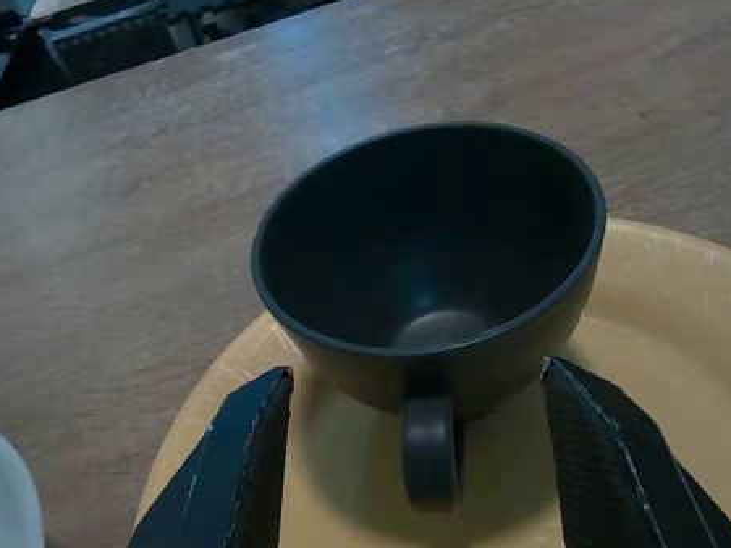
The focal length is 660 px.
[request] The surface at column 621, row 280 — depth? Reply in plain English.
[reply] I'd say 234mm.
[request] Camera distance of the dark cup at column 432, row 262? Reply in plain English.
[reply] About 244mm.
[request] What's the z-distance of the surface at column 112, row 154 from the camera? Reply in plain English.
[reply] About 437mm.
[request] Depth of the surface at column 359, row 501 from the viewer? Reply in plain English.
[reply] It's about 201mm away.
